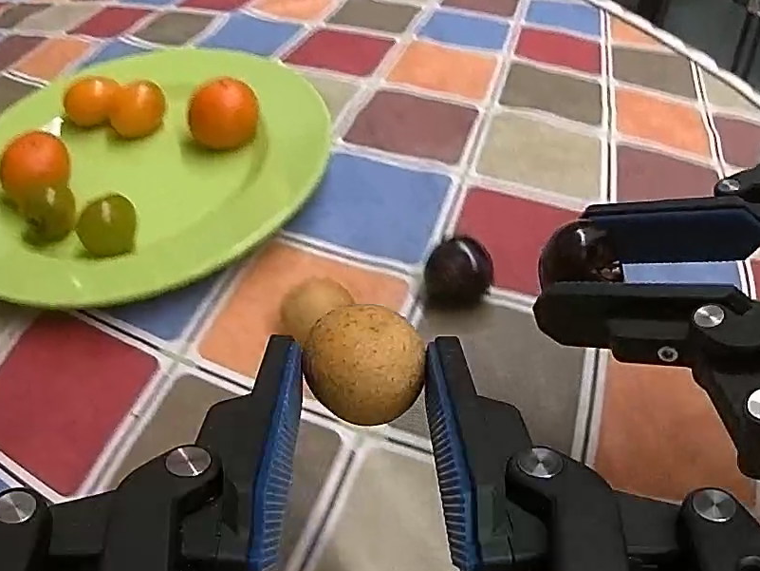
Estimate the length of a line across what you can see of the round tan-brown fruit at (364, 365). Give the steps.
Actual span ~ 2.6 cm
Edges: (364, 305), (364, 426)
Span in pixels = 426 - 305 = 121 px
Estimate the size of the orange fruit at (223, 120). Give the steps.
Actual span ~ 3.8 cm
Edges: (223, 77), (223, 149)
Span in pixels = 149 - 77 = 72 px
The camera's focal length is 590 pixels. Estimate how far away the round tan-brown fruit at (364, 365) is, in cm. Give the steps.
Depth = focal length * actual span / span in pixels = 590 * 2.6 / 121 = 12.7 cm
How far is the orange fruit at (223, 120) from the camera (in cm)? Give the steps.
Depth = focal length * actual span / span in pixels = 590 * 3.8 / 72 = 31.1 cm
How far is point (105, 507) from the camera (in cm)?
7.1
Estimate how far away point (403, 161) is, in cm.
30.7
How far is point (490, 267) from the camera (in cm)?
22.9
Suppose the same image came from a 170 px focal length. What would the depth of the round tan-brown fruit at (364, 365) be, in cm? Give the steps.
Depth = focal length * actual span / span in pixels = 170 * 2.6 / 121 = 3.7 cm
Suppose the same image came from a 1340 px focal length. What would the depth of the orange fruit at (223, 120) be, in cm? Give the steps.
Depth = focal length * actual span / span in pixels = 1340 * 3.8 / 72 = 70.7 cm
